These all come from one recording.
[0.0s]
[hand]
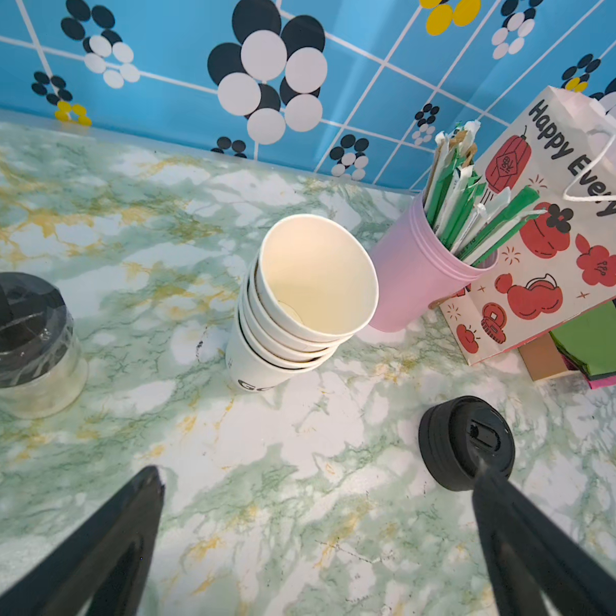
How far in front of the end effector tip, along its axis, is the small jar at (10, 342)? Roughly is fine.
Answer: roughly 10 cm
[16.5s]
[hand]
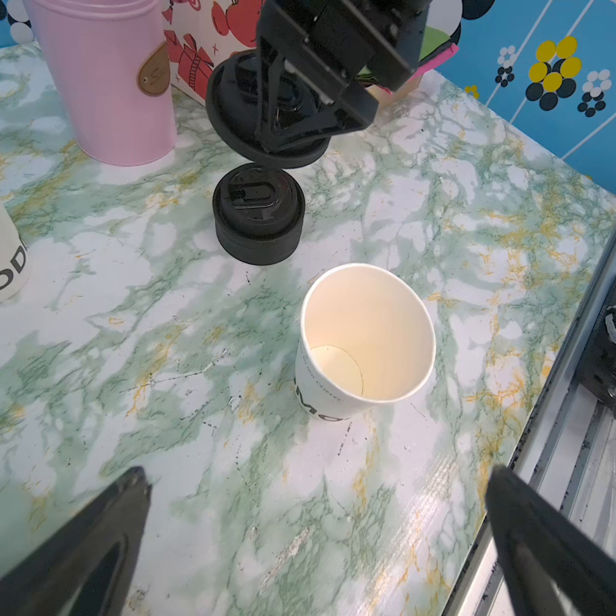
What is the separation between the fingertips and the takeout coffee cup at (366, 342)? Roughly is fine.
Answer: roughly 20 cm
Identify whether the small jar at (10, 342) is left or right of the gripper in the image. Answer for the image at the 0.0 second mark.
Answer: left
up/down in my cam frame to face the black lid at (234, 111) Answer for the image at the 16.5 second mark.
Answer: up
